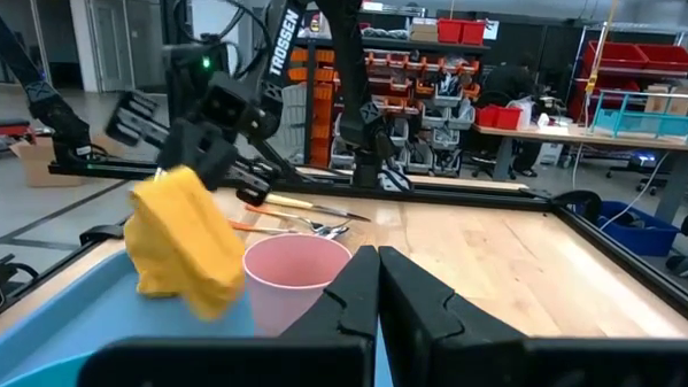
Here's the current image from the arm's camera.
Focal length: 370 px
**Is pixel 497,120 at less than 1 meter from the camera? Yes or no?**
no

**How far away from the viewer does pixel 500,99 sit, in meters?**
2.293 meters

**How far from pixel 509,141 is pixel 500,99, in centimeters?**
28.3 centimeters

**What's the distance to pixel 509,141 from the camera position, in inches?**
94.1 inches

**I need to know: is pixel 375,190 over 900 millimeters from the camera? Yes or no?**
no

